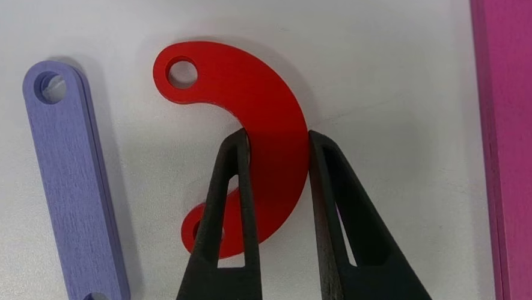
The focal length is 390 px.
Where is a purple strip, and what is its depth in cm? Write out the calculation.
Location: (74, 194)
Opposite edges: (46, 201), (108, 188)
Size in the image = √((108 - 46)² + (201 - 188)²) = 63 px
True size ≈ 2.0 cm
Distance = focal length × true size / size in the image = 390 × 2.0 / 63 = 12.4 cm
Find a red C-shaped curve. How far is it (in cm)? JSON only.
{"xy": [255, 96], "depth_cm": 11.5}
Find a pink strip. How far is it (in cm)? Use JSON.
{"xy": [519, 146], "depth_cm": 11.9}
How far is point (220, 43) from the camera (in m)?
0.13
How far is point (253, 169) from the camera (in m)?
0.12
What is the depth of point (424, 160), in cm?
12.7
